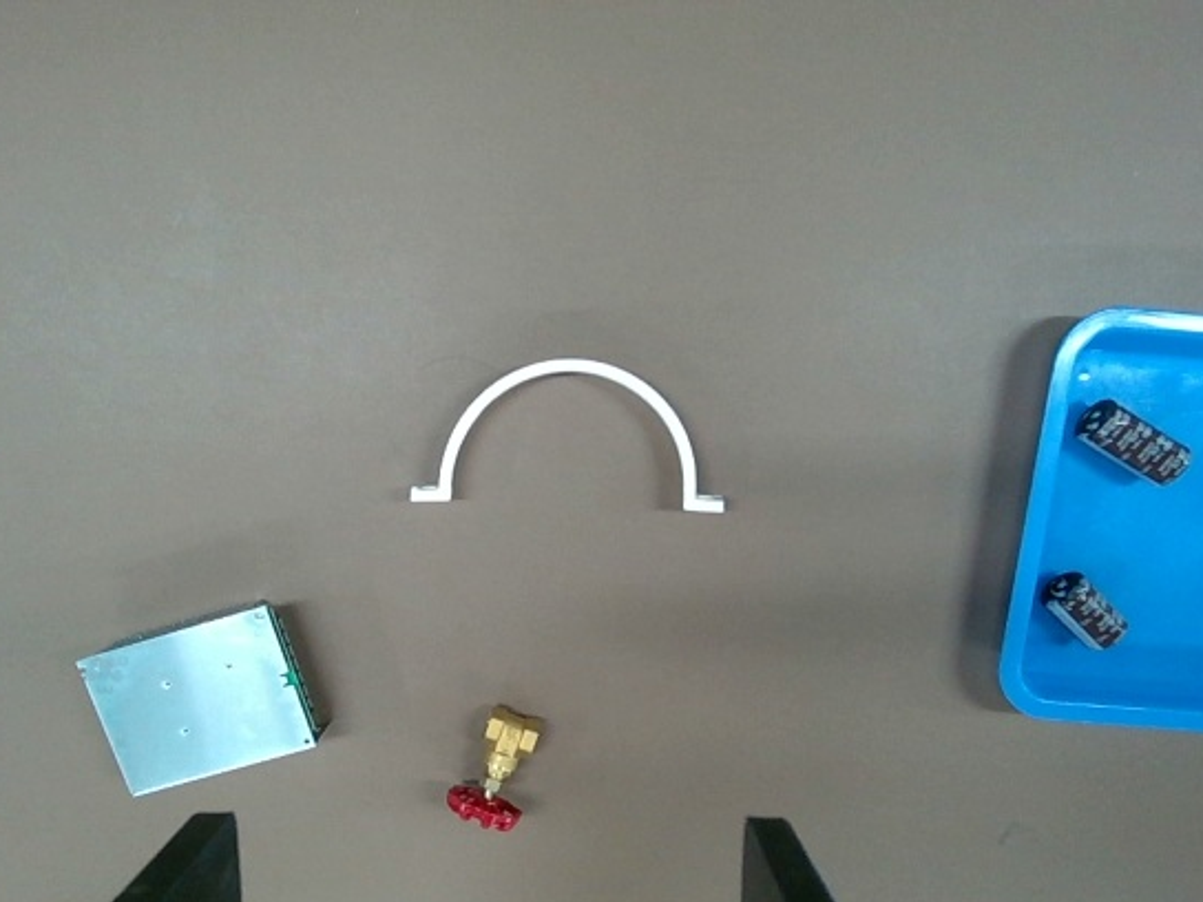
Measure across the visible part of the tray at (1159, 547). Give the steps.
Real size: about 26.2 cm
Opposite edges: (1120, 724), (1152, 310)
Size in pixels = sqrt((1152 - 1120)^2 + (724 - 310)^2) = 415 px
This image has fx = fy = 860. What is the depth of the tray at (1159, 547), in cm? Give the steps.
Distance from the camera = focal length * real size / size in pixels = 860 * 26.2 / 415 = 54.3 cm
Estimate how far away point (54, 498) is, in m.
0.56
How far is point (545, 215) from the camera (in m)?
0.53
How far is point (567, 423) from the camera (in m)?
0.55
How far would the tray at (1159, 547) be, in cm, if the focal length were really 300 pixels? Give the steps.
Distance from the camera = focal length * real size / size in pixels = 300 * 26.2 / 415 = 18.9 cm
